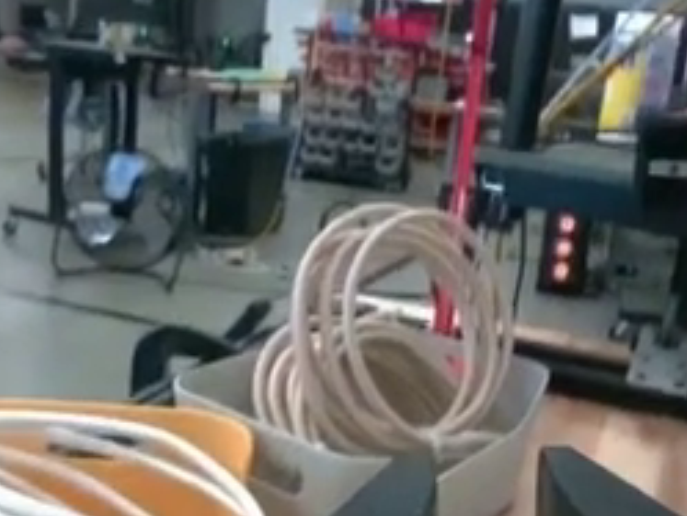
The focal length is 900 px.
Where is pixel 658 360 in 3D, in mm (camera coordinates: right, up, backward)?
(268, -87, -740)

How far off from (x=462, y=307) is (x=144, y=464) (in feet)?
0.733

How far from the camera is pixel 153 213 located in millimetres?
4369

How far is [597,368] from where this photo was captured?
0.748 m

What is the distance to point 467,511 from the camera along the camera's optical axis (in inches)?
18.13

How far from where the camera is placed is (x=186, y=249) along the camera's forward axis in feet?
14.998

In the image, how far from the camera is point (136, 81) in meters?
4.385

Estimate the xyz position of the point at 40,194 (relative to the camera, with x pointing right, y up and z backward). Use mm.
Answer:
(-1646, 336, -5040)

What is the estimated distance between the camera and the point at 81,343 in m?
3.310

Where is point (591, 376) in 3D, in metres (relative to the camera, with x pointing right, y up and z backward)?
(0.203, -0.097, -0.715)

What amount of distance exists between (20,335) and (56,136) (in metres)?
1.390

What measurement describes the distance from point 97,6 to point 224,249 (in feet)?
4.200

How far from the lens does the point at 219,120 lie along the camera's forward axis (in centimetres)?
467.0

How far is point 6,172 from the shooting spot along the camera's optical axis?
5.389 metres

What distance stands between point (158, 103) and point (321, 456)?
174.90 inches

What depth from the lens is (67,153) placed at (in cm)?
471.4
